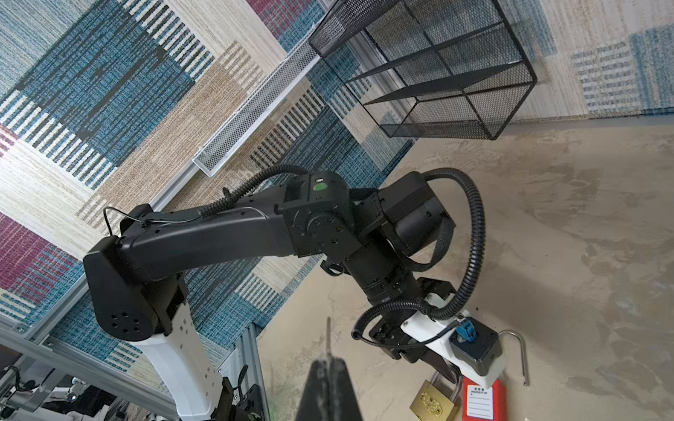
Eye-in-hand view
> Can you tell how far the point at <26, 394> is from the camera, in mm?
719 millimeters.
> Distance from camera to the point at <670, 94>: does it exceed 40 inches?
Nope
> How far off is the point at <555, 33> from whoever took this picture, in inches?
Around 17.6 inches.
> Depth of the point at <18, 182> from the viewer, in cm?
Estimated at 57.7 centimeters.
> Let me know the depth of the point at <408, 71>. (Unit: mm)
About 716 millimeters.
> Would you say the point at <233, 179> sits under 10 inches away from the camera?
Nope
